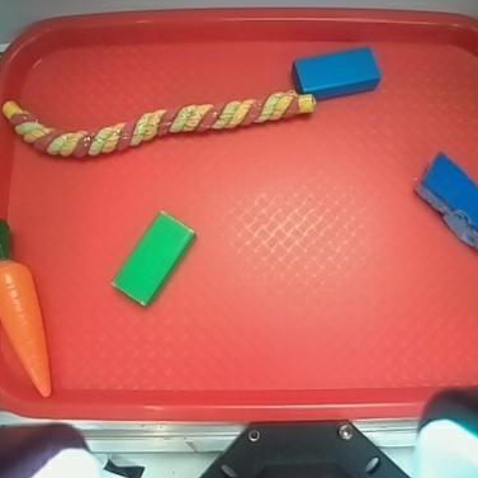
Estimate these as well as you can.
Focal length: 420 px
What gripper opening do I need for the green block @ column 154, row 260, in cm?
approx. 3 centimeters

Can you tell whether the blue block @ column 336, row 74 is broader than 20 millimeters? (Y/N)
Y

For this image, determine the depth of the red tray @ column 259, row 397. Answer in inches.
approx. 11 inches

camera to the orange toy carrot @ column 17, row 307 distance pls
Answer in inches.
approx. 11 inches

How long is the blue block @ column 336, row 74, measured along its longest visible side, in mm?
approx. 64 millimeters

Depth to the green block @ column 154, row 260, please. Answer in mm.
approx. 285 millimeters

